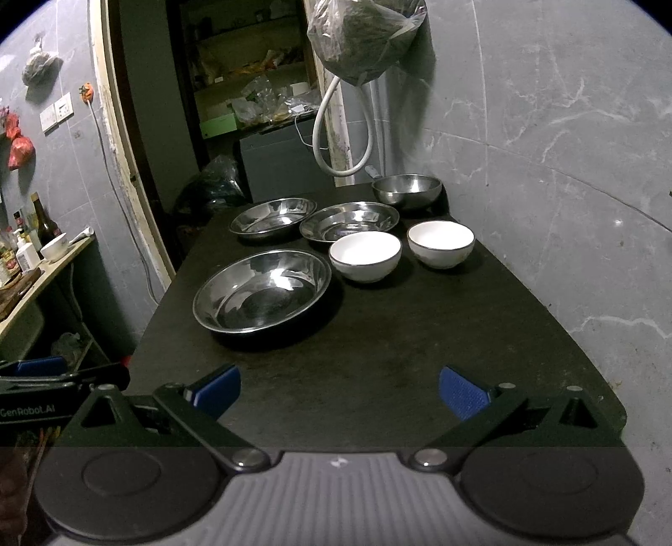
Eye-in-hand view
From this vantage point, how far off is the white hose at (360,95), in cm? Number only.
78.6
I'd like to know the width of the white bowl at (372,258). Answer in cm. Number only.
8.4
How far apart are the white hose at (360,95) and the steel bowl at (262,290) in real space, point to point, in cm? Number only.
72.1
